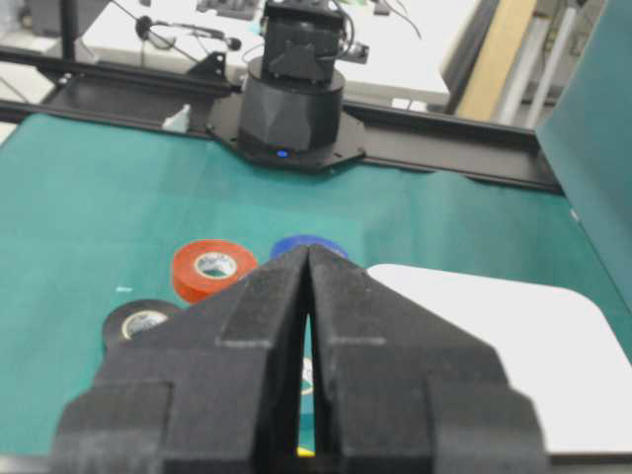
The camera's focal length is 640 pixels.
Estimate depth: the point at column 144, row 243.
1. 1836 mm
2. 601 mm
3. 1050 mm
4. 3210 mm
2
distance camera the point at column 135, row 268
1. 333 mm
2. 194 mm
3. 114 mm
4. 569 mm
4
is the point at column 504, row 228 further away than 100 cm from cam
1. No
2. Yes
1
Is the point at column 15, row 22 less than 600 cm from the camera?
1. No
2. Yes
2
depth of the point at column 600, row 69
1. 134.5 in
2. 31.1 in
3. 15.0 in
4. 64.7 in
2
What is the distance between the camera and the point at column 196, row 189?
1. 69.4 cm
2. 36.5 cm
1
